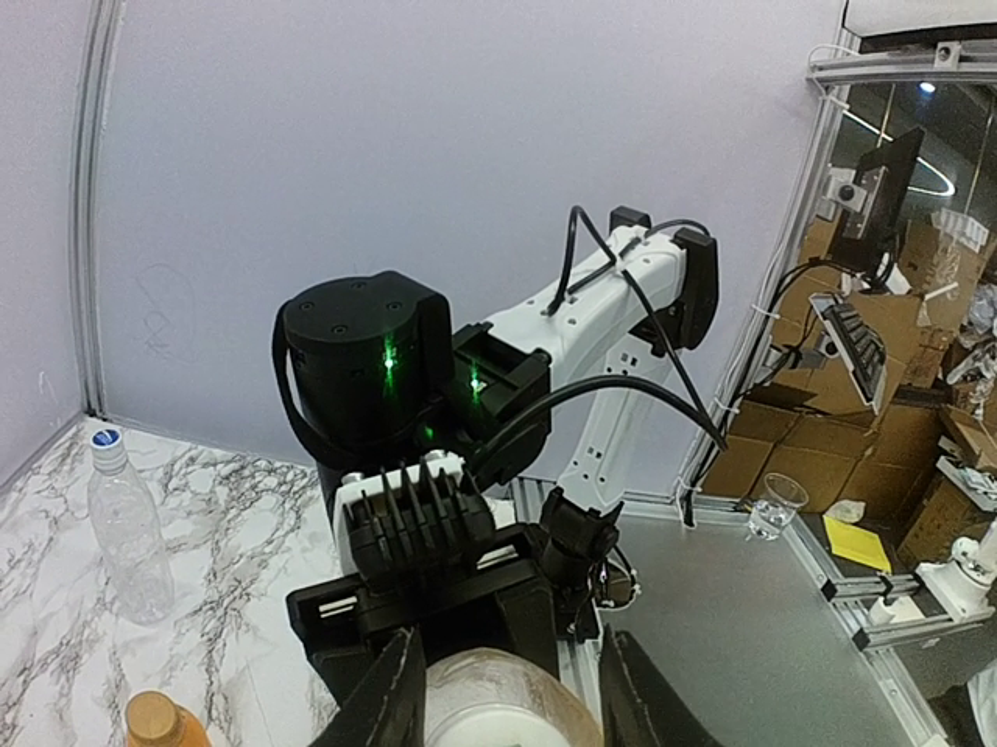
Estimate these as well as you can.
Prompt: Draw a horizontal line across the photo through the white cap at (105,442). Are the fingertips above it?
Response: No.

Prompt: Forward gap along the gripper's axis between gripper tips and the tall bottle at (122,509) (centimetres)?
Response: Around 21.4 centimetres forward.

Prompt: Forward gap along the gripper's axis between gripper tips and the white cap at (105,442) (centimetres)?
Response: Around 22.4 centimetres forward.

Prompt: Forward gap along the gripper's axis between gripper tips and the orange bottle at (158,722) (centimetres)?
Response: Around 6.5 centimetres forward.

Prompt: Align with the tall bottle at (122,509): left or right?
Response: Left, I think.

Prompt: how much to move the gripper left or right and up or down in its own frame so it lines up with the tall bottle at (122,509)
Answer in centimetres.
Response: It's 32.9 centimetres left and 15.8 centimetres down.

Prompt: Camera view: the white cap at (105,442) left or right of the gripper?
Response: Left.

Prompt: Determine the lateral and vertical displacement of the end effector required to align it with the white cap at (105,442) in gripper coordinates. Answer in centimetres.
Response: You'd move 32.8 centimetres left and 9.7 centimetres down.

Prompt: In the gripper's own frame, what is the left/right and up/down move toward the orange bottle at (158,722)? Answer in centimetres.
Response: You'd move 23.2 centimetres left and 21.7 centimetres down.

